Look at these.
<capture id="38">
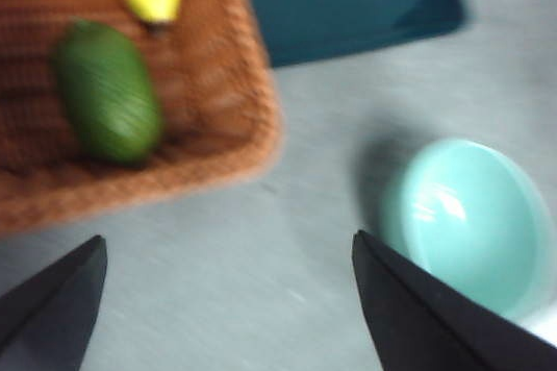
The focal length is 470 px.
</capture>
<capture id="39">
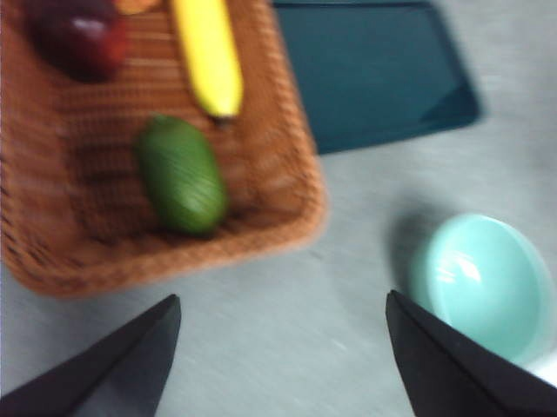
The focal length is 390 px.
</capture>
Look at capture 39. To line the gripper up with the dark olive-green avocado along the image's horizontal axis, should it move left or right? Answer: Left.
